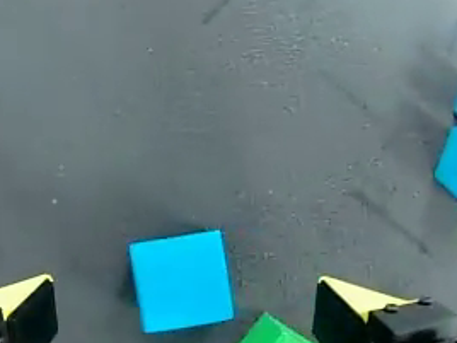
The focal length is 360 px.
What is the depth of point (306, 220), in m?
0.143
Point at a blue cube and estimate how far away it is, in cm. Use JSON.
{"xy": [179, 272], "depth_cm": 11.1}
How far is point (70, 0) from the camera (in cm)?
16.5
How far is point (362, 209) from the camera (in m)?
0.144
